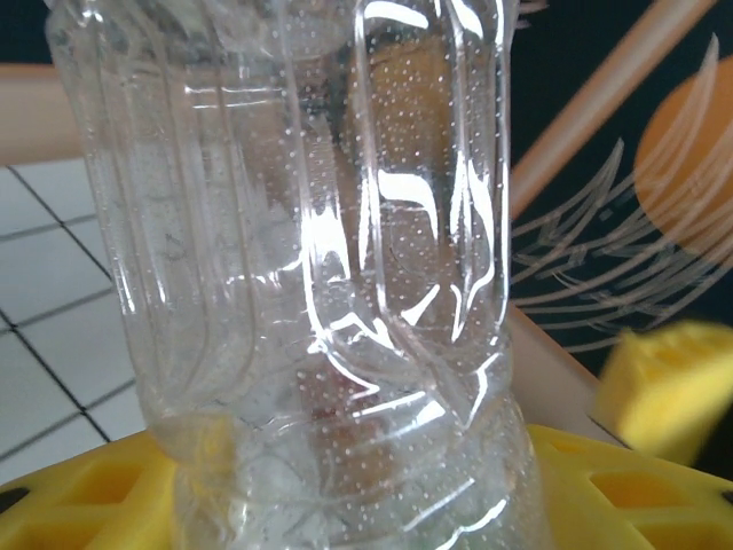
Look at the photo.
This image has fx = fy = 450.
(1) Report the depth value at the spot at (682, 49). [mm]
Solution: ~456 mm.
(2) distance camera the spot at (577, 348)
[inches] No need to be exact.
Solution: ~24 in.
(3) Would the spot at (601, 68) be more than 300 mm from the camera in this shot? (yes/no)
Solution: Yes.
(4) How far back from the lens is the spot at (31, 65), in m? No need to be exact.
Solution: ~0.46 m.
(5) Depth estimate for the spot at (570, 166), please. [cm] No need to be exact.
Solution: ~55 cm.
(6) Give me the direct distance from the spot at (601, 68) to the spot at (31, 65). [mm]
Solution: ~608 mm.
